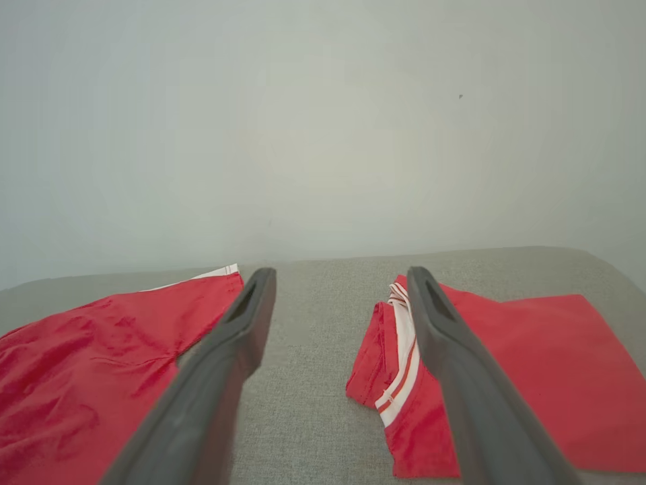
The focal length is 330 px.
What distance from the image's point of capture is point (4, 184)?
731 mm

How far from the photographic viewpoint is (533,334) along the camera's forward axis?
255 mm

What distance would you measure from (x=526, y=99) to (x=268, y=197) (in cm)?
46.7

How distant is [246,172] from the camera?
0.62 m

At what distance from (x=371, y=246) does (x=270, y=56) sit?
0.37 meters

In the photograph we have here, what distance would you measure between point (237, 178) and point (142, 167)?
0.19 metres

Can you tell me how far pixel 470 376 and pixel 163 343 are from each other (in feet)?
1.16

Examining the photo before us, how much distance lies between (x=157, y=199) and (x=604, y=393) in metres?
0.73

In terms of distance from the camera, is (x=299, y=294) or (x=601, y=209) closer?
(x=299, y=294)

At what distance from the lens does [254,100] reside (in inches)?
22.26

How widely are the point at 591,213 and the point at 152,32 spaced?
0.81m

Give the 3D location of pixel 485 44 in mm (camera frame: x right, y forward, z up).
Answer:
(242, 470, 296)

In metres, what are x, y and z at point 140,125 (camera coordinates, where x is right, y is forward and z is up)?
(-0.328, 0.619, 0.211)

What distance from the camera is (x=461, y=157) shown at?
0.55 m

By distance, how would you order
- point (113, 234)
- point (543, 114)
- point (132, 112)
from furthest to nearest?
point (113, 234) > point (132, 112) > point (543, 114)

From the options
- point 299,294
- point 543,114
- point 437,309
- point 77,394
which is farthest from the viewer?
point 543,114

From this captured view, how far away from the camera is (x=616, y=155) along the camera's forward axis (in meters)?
0.50

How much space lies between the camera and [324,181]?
0.61m

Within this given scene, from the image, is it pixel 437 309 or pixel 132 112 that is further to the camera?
pixel 132 112

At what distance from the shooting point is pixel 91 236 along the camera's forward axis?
74.9cm

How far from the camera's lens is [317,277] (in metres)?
0.44

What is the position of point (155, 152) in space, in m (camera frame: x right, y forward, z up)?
(-0.309, 0.637, 0.166)

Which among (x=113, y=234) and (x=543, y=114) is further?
(x=113, y=234)
